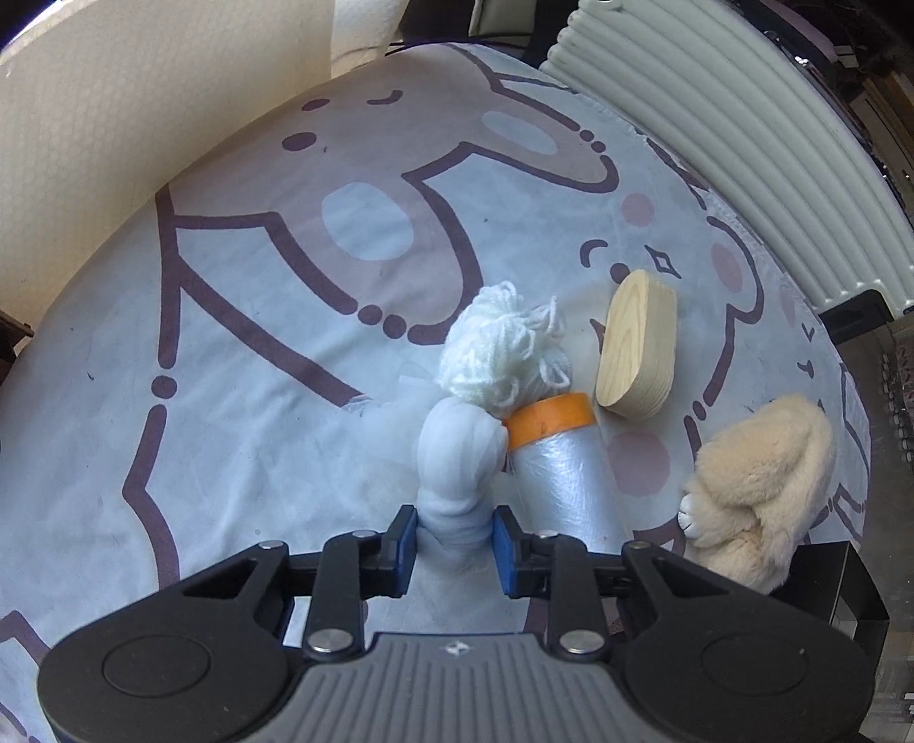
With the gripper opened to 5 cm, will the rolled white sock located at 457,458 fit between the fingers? Yes.
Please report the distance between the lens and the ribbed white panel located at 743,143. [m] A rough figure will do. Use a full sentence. The estimated depth of the ribbed white panel located at 743,143 from the camera is 0.28 m.
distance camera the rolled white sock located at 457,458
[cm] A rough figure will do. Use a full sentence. Measured from the camera, the rolled white sock located at 457,458 is 13 cm away.
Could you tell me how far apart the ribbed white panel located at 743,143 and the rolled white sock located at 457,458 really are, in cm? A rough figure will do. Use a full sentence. The rolled white sock located at 457,458 lies at a distance from the ribbed white panel located at 743,143 of about 42 cm.
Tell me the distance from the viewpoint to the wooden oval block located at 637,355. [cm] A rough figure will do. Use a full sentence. In camera coordinates, the wooden oval block located at 637,355 has a depth of 21 cm.
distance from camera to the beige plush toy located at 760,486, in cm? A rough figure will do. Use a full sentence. From where the picture was taken, the beige plush toy located at 760,486 is about 19 cm away.
